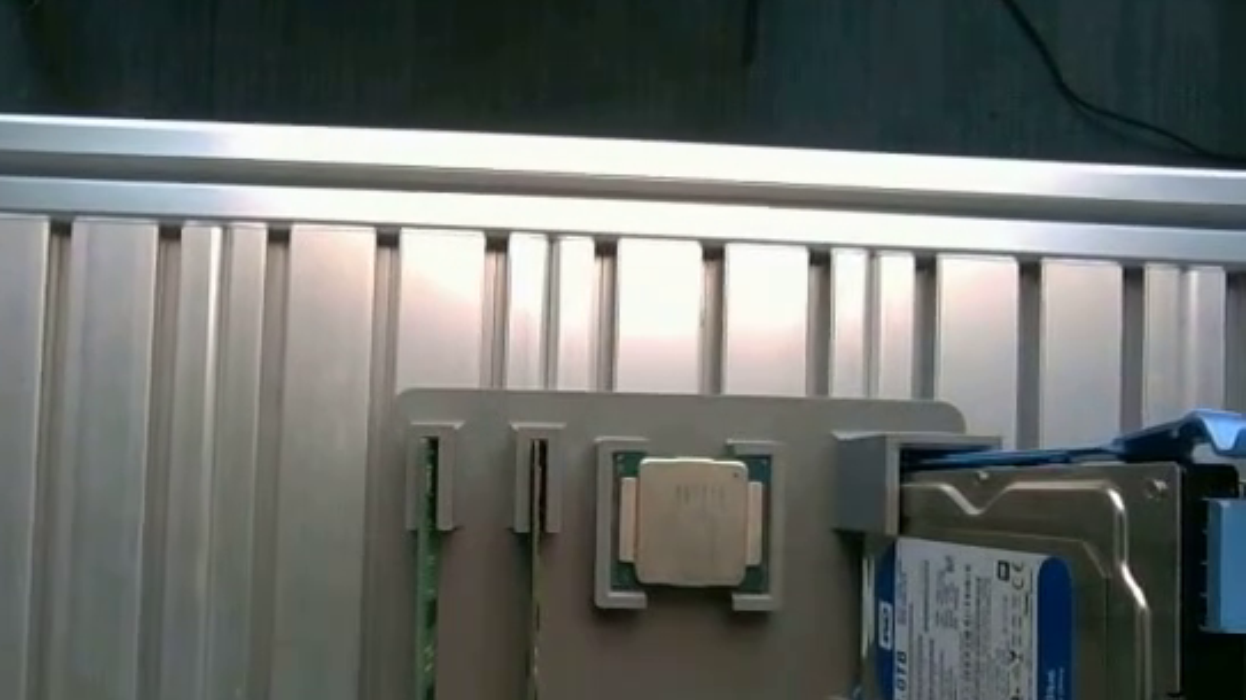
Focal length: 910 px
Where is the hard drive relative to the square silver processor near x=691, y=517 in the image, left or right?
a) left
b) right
b
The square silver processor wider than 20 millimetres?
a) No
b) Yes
b
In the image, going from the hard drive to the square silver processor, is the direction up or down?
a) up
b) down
a
